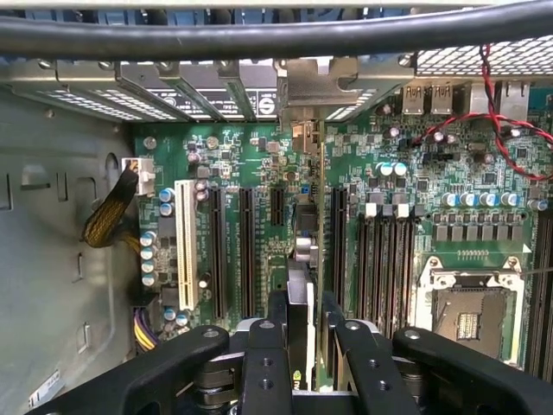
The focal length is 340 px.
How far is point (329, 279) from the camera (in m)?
0.236
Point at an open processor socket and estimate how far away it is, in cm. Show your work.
Position in the image: (471, 315)
Edges: (413, 303), (522, 311)
Span in pixels = sqrt((522 - 413)**2 + (311 - 303)**2) = 109 px
True span ~ 7.8 cm
Depth = focal length * true span / span in pixels = 340 * 7.8 / 109 = 24.3 cm
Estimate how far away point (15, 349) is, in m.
0.134
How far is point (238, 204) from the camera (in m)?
0.230
